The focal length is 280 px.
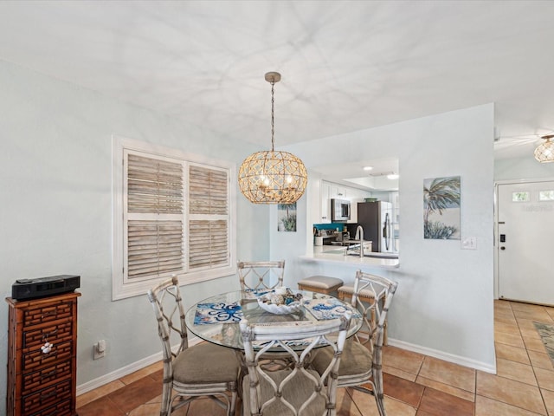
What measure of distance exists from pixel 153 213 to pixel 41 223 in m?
0.86

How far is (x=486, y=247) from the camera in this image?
2.59 m

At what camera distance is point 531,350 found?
2.97 m

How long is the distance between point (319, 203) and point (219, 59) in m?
2.89

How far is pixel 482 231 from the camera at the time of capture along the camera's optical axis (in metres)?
2.60

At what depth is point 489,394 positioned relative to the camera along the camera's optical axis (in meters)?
2.22

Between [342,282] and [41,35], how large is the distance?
3.37m

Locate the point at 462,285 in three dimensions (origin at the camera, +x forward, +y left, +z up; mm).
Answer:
(2695, -1763, -736)

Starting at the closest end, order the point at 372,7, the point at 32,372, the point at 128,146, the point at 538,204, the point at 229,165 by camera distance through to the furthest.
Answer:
the point at 372,7 → the point at 32,372 → the point at 128,146 → the point at 229,165 → the point at 538,204

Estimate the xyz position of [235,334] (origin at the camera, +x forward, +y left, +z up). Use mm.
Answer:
(1695, 251, -752)

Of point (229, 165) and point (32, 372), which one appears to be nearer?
point (32, 372)

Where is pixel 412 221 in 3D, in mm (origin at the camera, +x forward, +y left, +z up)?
(2992, -1428, -141)

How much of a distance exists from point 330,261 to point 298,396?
213 cm

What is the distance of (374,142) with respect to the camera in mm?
3279

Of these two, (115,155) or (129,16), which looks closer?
(129,16)

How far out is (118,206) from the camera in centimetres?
248

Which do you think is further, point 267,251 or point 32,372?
point 267,251

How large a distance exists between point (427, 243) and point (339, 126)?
61.7 inches

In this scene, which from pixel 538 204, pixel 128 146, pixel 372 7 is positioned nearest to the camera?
pixel 372 7

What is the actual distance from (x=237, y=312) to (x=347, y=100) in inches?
78.4

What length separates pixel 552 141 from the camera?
3.47 meters

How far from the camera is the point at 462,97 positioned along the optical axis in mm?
2469

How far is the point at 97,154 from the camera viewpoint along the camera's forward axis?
7.79 feet
